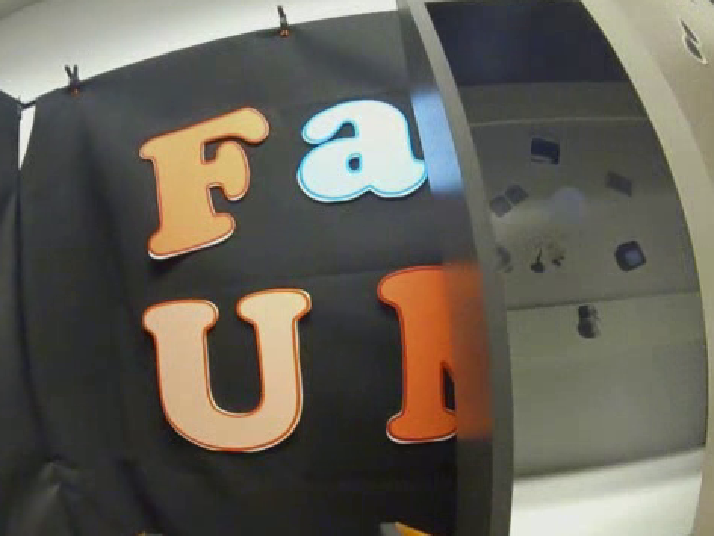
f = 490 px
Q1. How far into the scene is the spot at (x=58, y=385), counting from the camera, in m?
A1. 0.777 metres

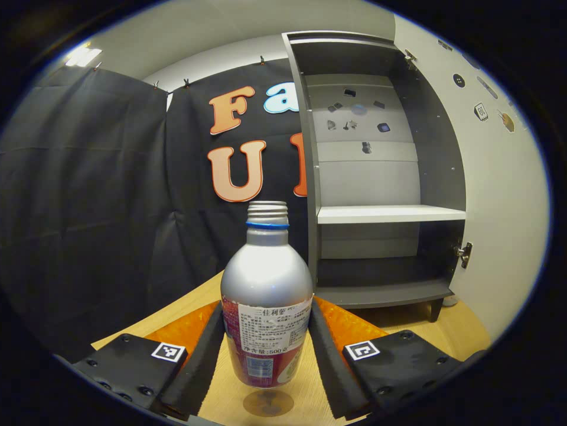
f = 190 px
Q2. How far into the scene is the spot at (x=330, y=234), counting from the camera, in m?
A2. 0.579 metres

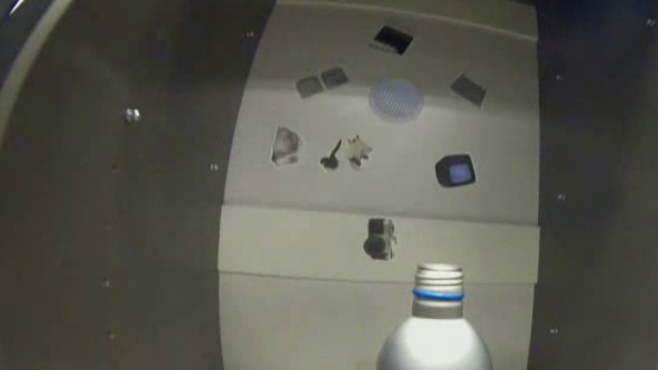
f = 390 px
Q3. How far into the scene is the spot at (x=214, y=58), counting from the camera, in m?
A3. 0.303 metres

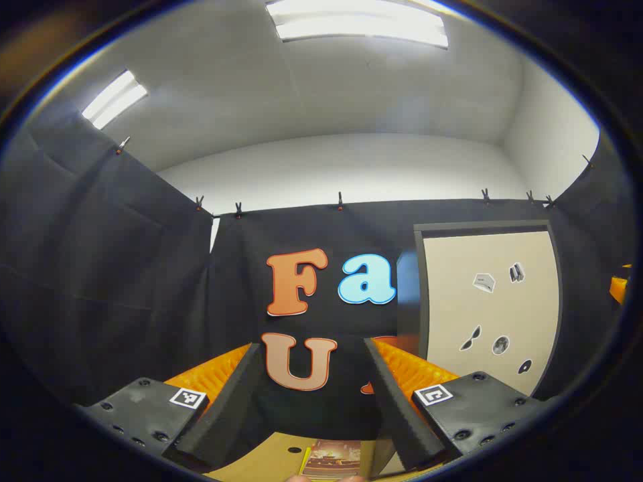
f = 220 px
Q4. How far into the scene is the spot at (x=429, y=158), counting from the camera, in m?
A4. 1.314 metres

